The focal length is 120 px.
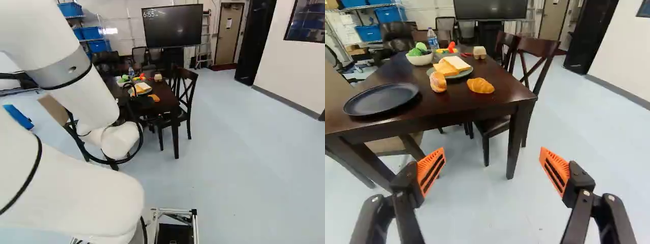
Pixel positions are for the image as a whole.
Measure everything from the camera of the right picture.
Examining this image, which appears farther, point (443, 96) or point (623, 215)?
point (443, 96)

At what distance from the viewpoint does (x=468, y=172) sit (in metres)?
0.99

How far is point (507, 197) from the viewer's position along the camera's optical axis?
0.86 meters

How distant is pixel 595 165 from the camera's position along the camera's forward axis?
106.0 centimetres

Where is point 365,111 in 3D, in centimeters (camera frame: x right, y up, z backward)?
(-43.4, 5.5, -40.4)

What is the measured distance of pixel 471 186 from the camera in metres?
0.91

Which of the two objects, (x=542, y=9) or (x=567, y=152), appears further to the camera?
(x=542, y=9)

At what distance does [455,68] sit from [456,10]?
283.8cm

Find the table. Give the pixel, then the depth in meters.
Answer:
(477, 103), 0.456 meters

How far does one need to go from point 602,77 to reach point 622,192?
2434mm

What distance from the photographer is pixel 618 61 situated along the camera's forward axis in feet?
6.81

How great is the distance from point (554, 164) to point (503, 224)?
2.709 ft

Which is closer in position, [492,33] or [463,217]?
[463,217]

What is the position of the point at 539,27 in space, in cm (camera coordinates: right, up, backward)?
(168.1, 351.3, -418.5)

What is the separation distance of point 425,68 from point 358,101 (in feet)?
1.44

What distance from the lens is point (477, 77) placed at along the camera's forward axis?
2.148ft

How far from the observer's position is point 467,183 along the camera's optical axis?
93.4 centimetres

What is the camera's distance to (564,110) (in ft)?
5.48
